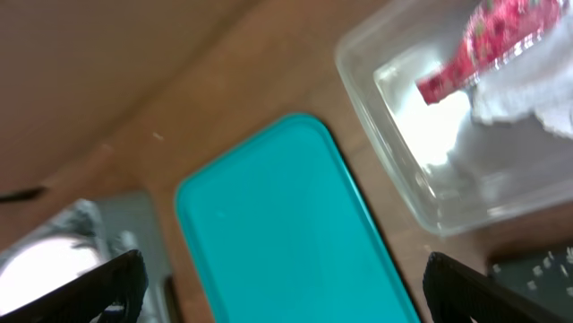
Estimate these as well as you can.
Find: distance between gripper tips and the red wrapper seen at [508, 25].
a: 29.4 cm
b: 16.3 cm
Answer: a: 29.4 cm
